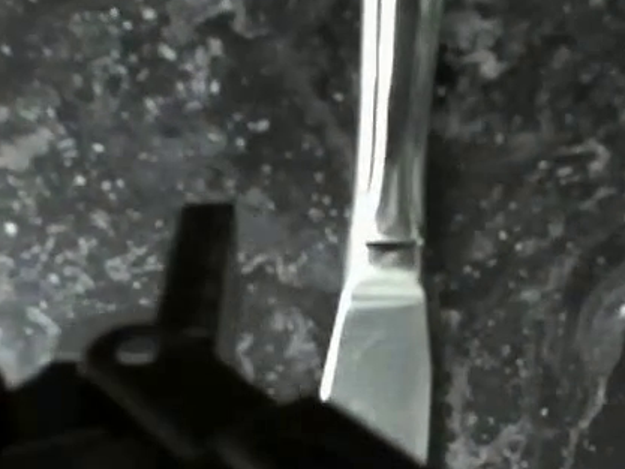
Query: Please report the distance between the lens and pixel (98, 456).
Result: 11.5 centimeters
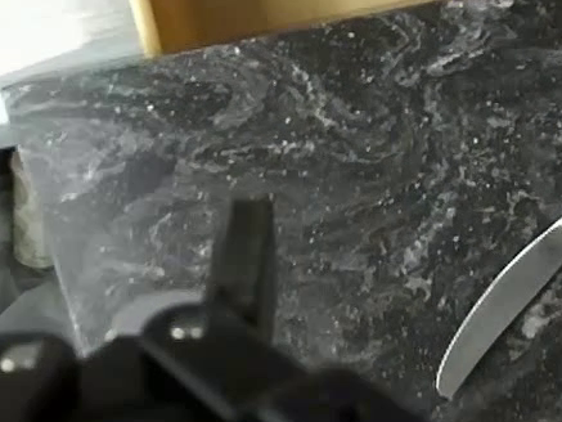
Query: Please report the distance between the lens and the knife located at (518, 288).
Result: 47.8 centimeters
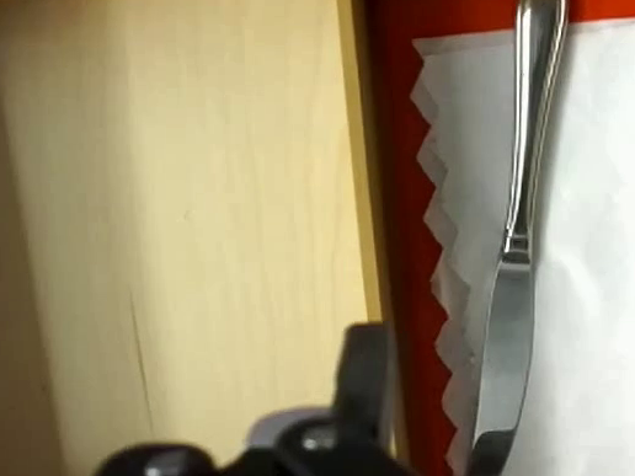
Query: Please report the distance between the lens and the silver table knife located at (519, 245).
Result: 36.9 centimeters
